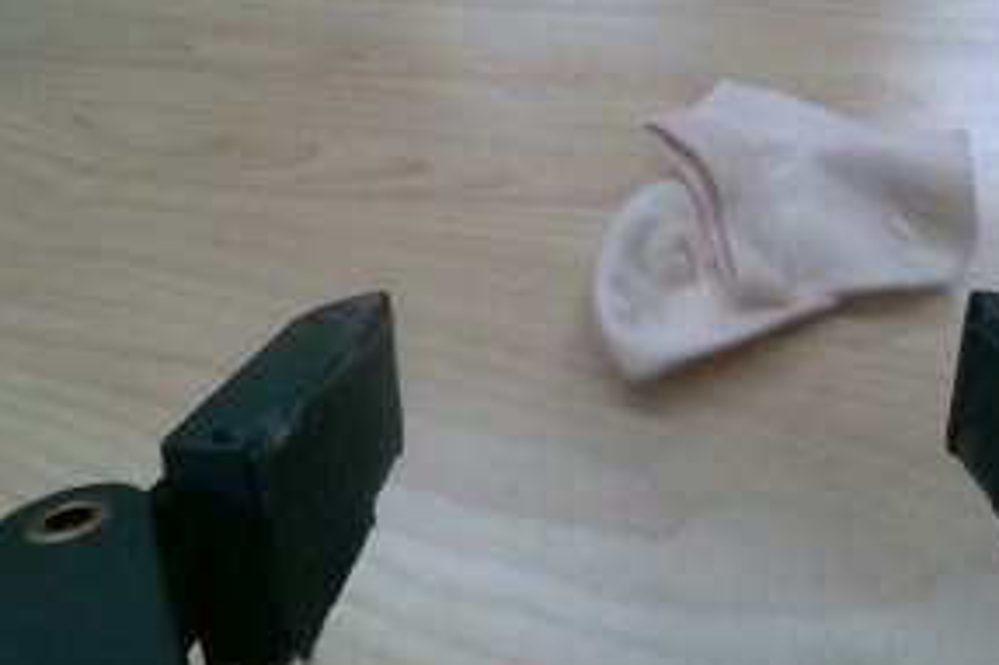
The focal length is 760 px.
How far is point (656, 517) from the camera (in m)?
0.17
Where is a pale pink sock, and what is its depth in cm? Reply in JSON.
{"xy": [802, 210], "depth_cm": 22.2}
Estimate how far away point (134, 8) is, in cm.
40.2
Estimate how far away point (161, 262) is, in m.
0.26
